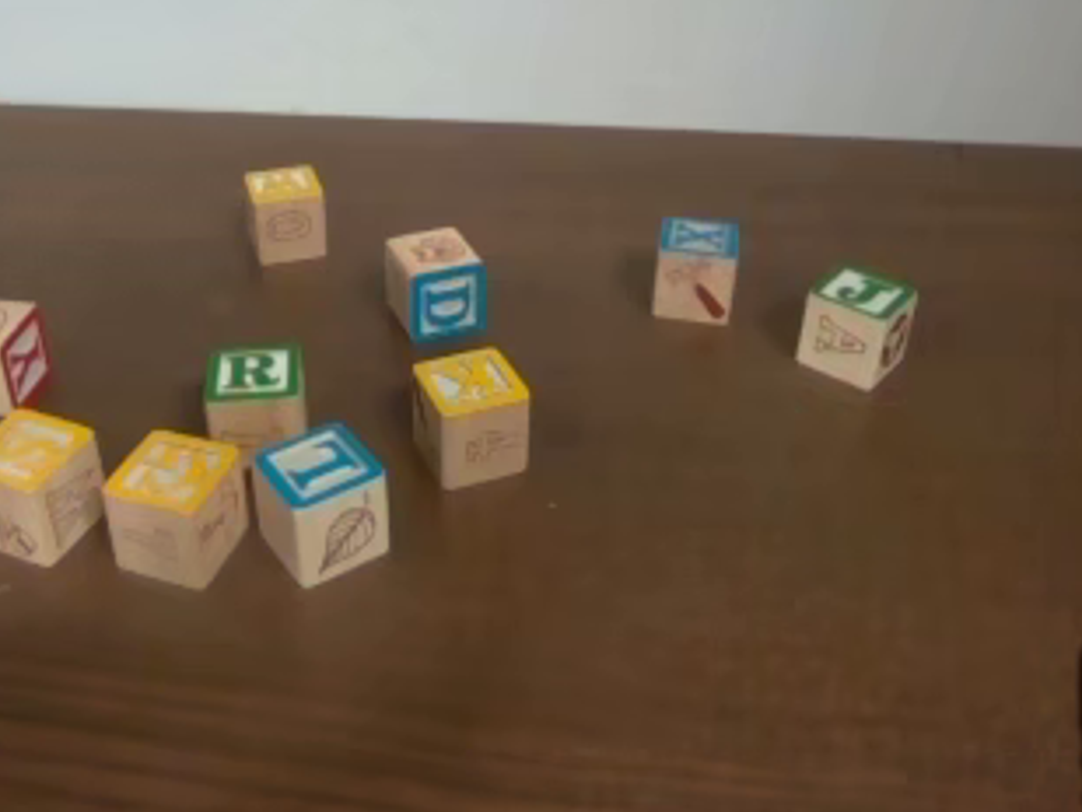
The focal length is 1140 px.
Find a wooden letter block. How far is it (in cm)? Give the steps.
Location: (26, 470)
Edge pixels: (7, 550), (51, 417)
Span in pixels = sqrt((51 - 7)**2 + (550 - 417)**2) = 140 px
Actual span ~ 4.1 cm
Distance = focal length * actual span / span in pixels = 1140 * 4.1 / 140 = 33.4 cm
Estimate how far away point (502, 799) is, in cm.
27.4
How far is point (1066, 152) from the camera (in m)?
0.618
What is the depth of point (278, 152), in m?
0.614
